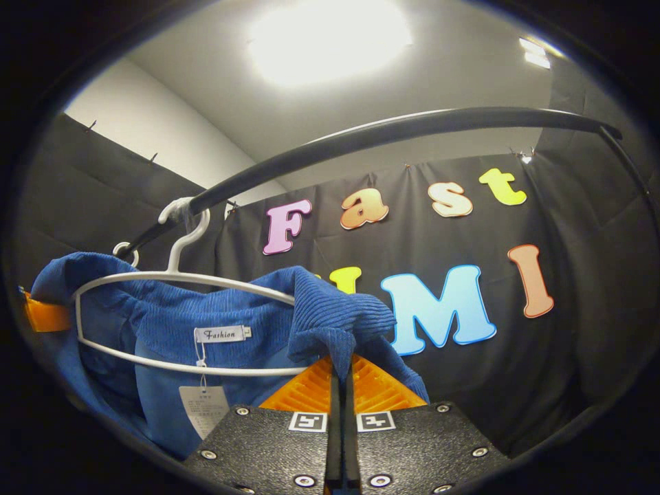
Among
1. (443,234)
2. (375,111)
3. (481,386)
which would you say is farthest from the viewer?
(375,111)

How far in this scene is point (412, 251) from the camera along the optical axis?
750 mm

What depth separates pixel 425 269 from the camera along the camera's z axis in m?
0.69

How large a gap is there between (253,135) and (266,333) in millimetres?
2660

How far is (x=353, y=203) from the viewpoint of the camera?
98.2 cm

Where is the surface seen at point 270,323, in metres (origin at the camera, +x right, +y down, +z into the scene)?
(-0.050, 0.070, 0.168)

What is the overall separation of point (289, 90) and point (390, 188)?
1655mm

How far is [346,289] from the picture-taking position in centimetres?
77.9

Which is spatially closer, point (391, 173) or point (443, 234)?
point (443, 234)

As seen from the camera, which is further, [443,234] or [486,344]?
[443,234]

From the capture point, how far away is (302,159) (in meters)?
0.13

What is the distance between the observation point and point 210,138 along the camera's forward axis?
1.86m

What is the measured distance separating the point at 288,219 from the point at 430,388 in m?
1.00

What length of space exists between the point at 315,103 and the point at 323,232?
1.75 meters

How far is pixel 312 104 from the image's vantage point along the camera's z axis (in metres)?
1.76

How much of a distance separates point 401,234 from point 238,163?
7.542 ft

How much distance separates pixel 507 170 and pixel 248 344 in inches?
47.72

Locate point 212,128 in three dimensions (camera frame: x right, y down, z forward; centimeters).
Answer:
(-132.7, -149.3, 185.6)

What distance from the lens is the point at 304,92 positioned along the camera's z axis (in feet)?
5.27

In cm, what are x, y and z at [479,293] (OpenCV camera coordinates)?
(46.1, 16.1, 55.6)

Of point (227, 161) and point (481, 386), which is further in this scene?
point (227, 161)

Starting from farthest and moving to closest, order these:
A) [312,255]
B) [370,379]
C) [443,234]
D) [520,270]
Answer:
[312,255] → [443,234] → [520,270] → [370,379]

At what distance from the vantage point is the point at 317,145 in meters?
0.13
